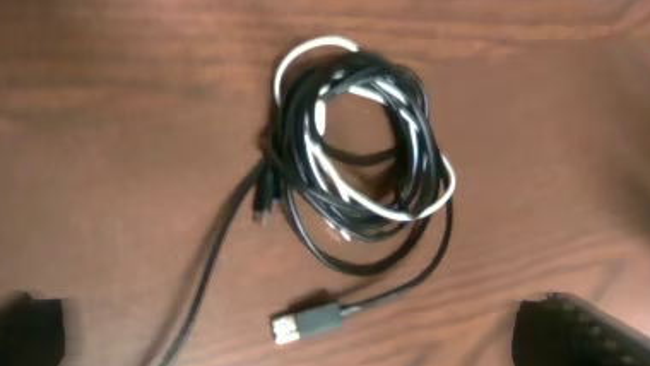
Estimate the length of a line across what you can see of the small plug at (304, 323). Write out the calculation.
Real size ≈ 4.1 cm
Edges: (272, 332), (342, 314)
Size in the image = √((342 - 272)² + (332 - 314)²) = 72 px
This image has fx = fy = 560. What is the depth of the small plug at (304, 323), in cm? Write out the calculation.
Depth = focal length × real size / size in the image = 560 × 4.1 / 72 = 31.9 cm
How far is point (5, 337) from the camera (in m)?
0.078
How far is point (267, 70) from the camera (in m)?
0.352
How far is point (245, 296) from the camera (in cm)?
31.0
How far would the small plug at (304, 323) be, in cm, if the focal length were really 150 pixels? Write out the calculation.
Depth = focal length × real size / size in the image = 150 × 4.1 / 72 = 8.5 cm
